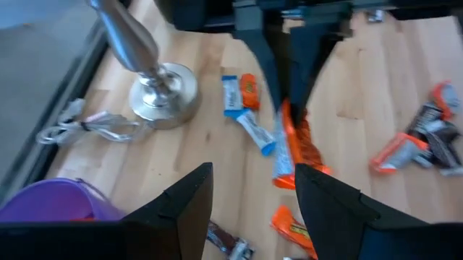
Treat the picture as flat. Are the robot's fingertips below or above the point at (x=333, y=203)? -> In the picture, the robot's fingertips are above the point at (x=333, y=203).
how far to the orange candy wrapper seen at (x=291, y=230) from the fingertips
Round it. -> The orange candy wrapper seen at (x=291, y=230) is 24 centimeters away.
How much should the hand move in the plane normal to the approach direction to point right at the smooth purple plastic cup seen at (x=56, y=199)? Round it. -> Aligning the claw with the smooth purple plastic cup seen at (x=56, y=199) in the gripper's own frame takes 25 centimeters to the left and 13 centimeters down.
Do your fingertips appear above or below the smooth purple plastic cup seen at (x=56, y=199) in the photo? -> In the photo, the fingertips are above the smooth purple plastic cup seen at (x=56, y=199).
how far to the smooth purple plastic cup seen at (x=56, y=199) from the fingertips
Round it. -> The smooth purple plastic cup seen at (x=56, y=199) is 32 centimeters away.
